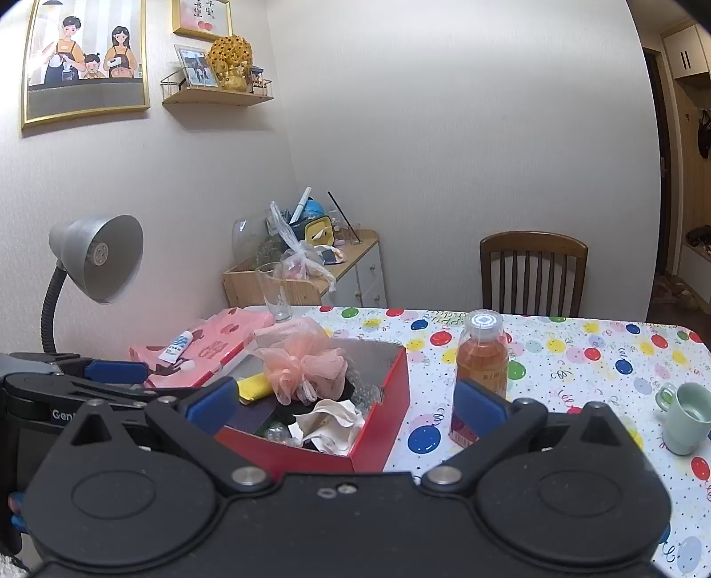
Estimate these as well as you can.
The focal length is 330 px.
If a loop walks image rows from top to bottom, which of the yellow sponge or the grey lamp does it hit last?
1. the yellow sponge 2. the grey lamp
1.

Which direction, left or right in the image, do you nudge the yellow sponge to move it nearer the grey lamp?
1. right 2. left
2.

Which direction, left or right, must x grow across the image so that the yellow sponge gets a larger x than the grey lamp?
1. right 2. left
1.

